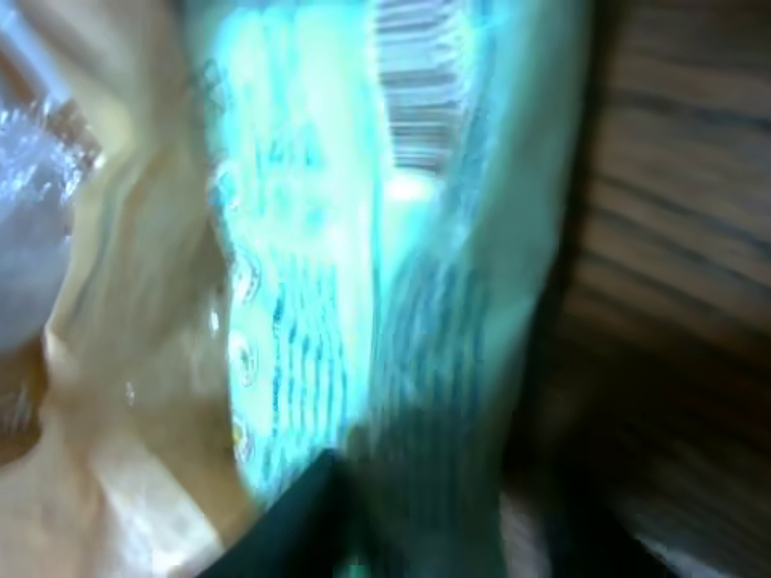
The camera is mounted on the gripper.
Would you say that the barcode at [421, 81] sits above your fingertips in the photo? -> Yes.
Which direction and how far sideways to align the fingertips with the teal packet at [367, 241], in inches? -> Something like 0.5 inches to the left.
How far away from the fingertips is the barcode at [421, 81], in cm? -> Looks like 6.7 centimeters.
